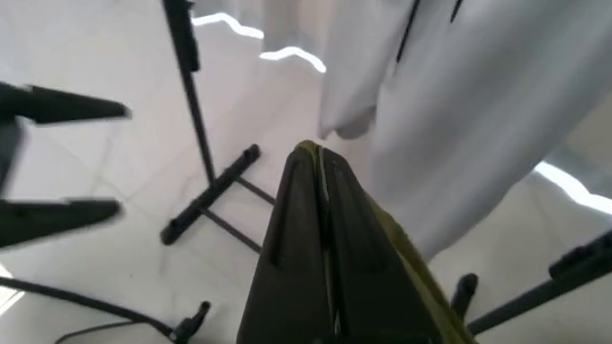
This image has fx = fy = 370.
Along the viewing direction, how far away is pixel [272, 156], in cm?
~119 centimeters
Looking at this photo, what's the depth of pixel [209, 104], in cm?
~131 centimeters
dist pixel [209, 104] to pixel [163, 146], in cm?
~23 centimeters
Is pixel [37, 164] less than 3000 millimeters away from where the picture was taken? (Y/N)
Y
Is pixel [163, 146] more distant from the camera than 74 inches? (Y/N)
N
